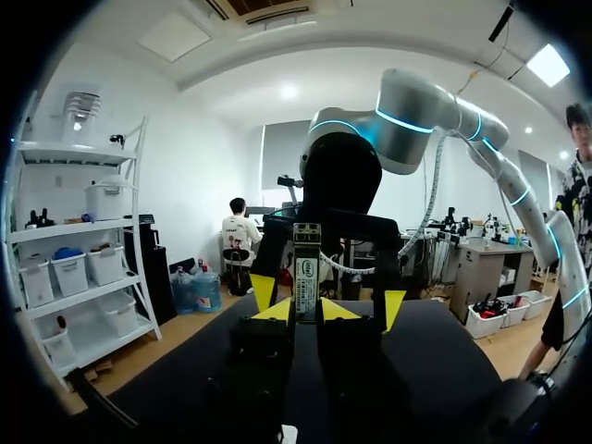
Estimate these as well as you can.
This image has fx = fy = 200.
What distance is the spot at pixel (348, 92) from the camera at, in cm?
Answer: Its depth is about 202.8cm.
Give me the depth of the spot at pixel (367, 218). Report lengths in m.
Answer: 0.183m or so.
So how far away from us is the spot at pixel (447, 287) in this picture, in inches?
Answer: It's 82.0in away.
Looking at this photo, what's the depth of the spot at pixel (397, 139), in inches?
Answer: Around 9.4in.
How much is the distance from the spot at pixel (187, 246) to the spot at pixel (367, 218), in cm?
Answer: They're about 246.7cm apart.
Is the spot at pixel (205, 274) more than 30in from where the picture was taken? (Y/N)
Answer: Y
